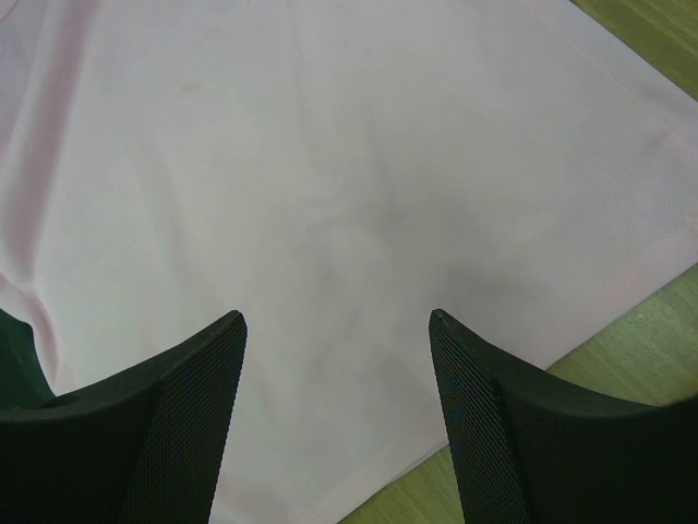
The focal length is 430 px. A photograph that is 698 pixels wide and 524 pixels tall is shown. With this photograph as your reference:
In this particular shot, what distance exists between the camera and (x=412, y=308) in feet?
0.800

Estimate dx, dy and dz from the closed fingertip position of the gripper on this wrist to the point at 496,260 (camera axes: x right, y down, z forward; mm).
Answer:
(83, -22, 78)

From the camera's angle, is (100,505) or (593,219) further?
(593,219)

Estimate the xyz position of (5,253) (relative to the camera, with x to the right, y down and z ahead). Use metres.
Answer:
(-0.299, -0.009, 0.365)

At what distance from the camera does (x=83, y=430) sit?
0.061 metres

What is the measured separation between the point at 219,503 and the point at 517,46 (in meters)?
0.345

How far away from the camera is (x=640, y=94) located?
203 mm

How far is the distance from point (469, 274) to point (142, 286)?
0.238 metres

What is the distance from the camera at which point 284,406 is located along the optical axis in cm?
27.8

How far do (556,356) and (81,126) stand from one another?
0.376m

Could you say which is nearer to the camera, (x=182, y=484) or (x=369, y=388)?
(x=182, y=484)

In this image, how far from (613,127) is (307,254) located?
0.583ft

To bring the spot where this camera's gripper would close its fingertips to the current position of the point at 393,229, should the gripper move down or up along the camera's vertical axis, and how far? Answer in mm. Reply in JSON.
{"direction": "up", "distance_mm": 39}

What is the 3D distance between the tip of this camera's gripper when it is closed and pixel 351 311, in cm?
10.9

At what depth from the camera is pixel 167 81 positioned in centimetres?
30.3

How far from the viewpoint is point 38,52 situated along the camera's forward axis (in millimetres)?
353

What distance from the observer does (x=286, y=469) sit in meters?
0.280

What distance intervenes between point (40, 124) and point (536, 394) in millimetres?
427

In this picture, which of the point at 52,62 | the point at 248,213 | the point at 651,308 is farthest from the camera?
the point at 52,62

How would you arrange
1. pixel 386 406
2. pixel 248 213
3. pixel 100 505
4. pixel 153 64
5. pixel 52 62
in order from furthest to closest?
1. pixel 52 62
2. pixel 153 64
3. pixel 248 213
4. pixel 386 406
5. pixel 100 505

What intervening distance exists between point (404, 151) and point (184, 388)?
0.610ft

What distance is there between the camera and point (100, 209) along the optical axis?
1.091 ft

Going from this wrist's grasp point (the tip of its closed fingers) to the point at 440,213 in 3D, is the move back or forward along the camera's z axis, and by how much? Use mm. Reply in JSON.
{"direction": "forward", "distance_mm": 88}

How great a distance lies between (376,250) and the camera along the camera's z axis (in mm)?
250

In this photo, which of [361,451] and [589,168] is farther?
[361,451]

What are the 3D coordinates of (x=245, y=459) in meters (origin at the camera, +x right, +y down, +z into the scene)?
(-0.073, 0.133, 0.291)

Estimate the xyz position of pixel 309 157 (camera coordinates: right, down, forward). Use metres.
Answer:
(-0.026, -0.066, 0.264)
